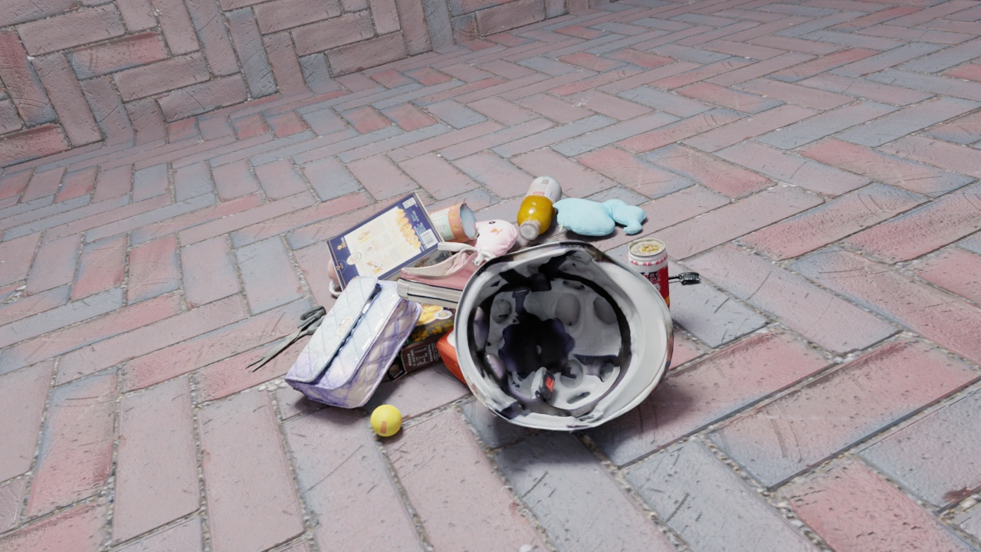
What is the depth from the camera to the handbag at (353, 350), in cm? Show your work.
Opposite edges: (396, 282), (318, 401)
Physical size across the view ≈ 20.3 cm
Apparent size = √((396 − 318)² + (401 − 282)²) = 142 px
Focal length ≈ 700 px
Distance = focal length × physical size ÷ apparent size = 700 × 20.3 ÷ 142 = 100.1 cm
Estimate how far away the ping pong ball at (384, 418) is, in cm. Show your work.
Opposite edges: (386, 404), (386, 437)
Physical size across the view ≈ 4.3 cm
Apparent size = 437 − 404 = 33 px
Distance = focal length × physical size ÷ apparent size = 700 × 4.3 ÷ 33 = 91.2 cm
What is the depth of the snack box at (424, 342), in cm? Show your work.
Opposite edges: (431, 305), (392, 380)
Physical size across the view ≈ 12.8 cm
Apparent size = √((431 − 392)² + (380 − 305)²) = 85 px
Distance = focal length × physical size ÷ apparent size = 700 × 12.8 ÷ 85 = 105.4 cm
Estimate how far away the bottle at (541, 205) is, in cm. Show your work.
Opposite edges: (550, 177), (525, 241)
Physical size across the view ≈ 13.4 cm
Apparent size = √((550 − 525)² + (241 − 177)²) = 69 px
Distance = focal length × physical size ÷ apparent size = 700 × 13.4 ÷ 69 = 135.9 cm
